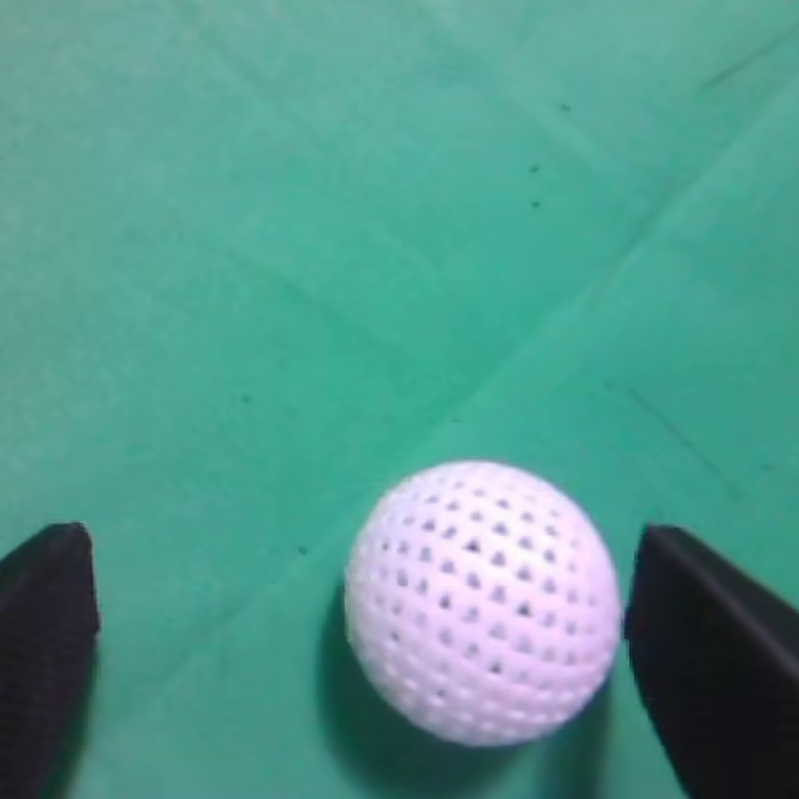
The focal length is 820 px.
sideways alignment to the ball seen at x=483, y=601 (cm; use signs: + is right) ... 1.5
